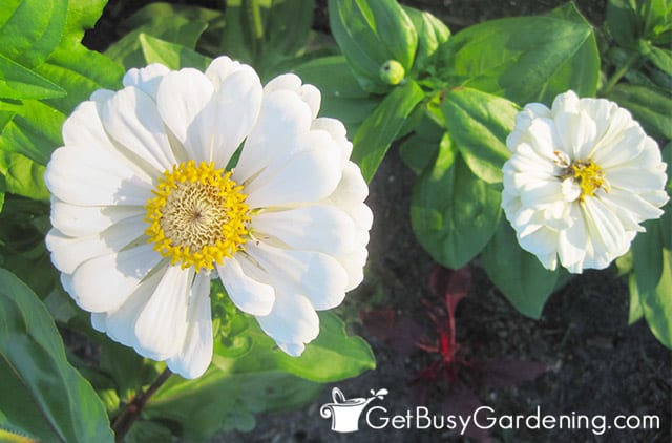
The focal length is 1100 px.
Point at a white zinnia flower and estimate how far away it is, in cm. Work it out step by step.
Location: (206, 208)
Edges: (51, 208), (370, 211)
Apparent span = sqrt((370 - 51)**2 + (211 - 208)**2) = 319 px
Actual span ~ 7.9 cm
Distance = focal length * actual span / apparent span = 1100 * 7.9 / 319 = 27.2 cm
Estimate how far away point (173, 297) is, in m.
0.28
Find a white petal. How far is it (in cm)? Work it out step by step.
Location: (195, 333)
Edges: (189, 378), (205, 273)
Apparent span = sqrt((205 - 189)**2 + (378 - 273)**2) = 106 px
Actual span ~ 2.7 cm
Distance = focal length * actual span / apparent span = 1100 * 2.7 / 106 = 28.0 cm
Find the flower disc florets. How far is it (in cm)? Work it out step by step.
Location: (197, 215)
Edges: (193, 161), (200, 270)
Apparent span = sqrt((200 - 193)**2 + (270 - 161)**2) = 109 px
Actual span ~ 2.7 cm
Distance = focal length * actual span / apparent span = 1100 * 2.7 / 109 = 27.2 cm
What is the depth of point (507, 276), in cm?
36.6
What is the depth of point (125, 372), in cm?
37.1
